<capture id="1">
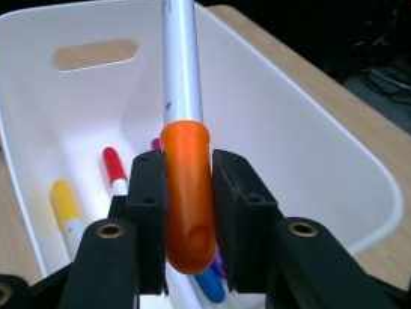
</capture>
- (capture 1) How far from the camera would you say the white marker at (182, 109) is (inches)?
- Depth: 5.1 inches.
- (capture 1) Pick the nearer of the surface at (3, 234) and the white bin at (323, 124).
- That's the white bin at (323, 124).
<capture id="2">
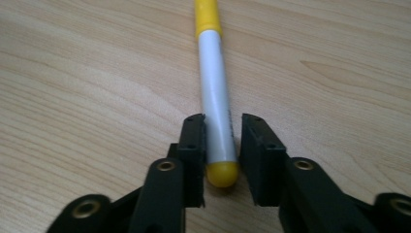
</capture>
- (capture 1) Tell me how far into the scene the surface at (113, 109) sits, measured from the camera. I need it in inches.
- It's 13.5 inches away.
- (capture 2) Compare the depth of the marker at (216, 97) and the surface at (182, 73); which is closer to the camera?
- The closer one is the marker at (216, 97).
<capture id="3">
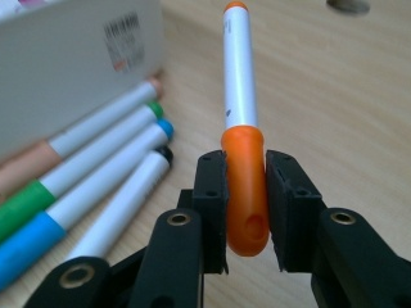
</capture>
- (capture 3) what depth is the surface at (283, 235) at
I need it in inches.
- Somewhere near 3.1 inches.
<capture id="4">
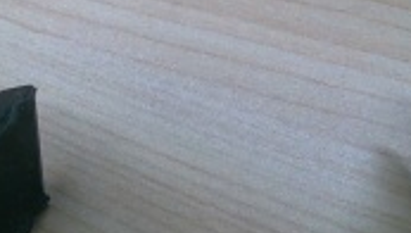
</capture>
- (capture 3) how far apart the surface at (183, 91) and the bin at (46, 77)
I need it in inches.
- Best guess: 3.8 inches.
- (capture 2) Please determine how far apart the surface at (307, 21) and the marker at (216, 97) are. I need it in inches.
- About 4.3 inches.
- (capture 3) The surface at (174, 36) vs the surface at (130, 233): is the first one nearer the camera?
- No
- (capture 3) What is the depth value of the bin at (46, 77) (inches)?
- 6.1 inches or so.
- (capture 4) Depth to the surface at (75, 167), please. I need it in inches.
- About 4.1 inches.
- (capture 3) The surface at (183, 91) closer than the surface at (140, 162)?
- No
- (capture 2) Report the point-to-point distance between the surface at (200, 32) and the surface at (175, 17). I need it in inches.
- Just about 1.4 inches.
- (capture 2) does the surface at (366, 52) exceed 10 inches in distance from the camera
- No
